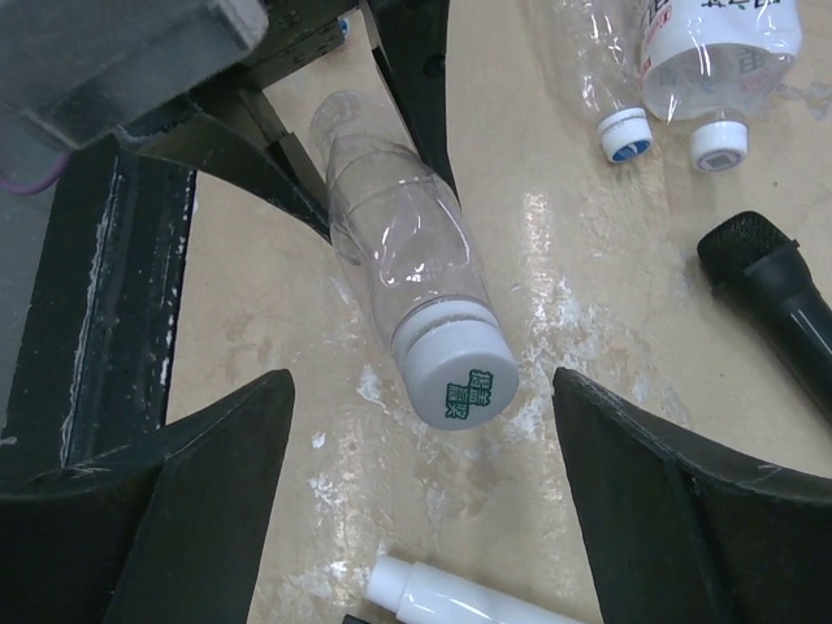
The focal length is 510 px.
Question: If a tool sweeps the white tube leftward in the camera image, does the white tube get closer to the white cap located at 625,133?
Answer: No

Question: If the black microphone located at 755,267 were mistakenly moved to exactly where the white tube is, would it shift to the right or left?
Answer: Left

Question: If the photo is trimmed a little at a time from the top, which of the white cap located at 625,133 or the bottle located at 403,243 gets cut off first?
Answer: The white cap

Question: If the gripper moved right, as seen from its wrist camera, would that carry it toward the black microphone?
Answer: Yes

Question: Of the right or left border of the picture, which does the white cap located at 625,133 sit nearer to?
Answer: Right

